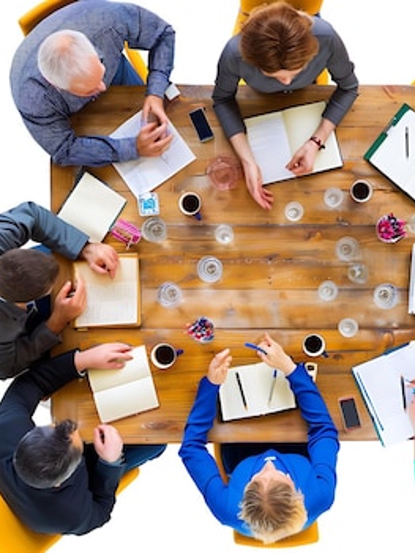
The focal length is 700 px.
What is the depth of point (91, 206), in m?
2.502
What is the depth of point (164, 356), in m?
2.479
